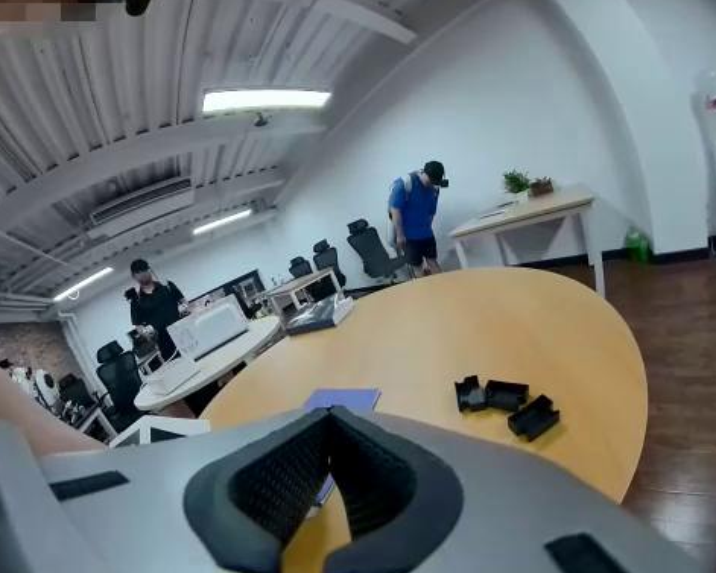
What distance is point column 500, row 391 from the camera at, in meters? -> I'd say 0.26 m.
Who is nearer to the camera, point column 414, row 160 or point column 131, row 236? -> Should be point column 414, row 160.
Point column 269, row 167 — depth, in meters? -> The depth is 4.06 m.
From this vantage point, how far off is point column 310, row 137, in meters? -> 3.32 m or so.
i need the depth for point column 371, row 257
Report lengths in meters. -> Somewhere near 3.24 m.
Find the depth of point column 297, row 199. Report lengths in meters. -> About 4.44 m.
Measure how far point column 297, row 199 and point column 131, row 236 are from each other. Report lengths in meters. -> About 3.35 m, straight-line.
